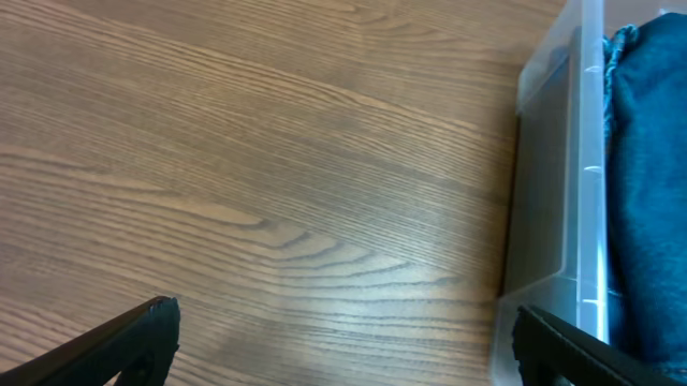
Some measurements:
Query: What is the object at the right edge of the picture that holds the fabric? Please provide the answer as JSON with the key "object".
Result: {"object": "clear plastic container"}
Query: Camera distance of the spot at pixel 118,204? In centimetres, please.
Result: 30.3 cm.
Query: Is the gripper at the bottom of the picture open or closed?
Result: The gripper is open.
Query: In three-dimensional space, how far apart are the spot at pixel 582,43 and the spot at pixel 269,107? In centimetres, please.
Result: 27.3 cm.
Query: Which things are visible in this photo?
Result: The photo shows a wood-grain surface, a transparent plastic bin, dark blue fabric and two black gripper fingers.
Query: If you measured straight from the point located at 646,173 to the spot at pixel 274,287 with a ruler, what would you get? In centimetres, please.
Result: 28.2 cm.
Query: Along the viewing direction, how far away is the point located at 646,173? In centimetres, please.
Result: 22.7 cm.
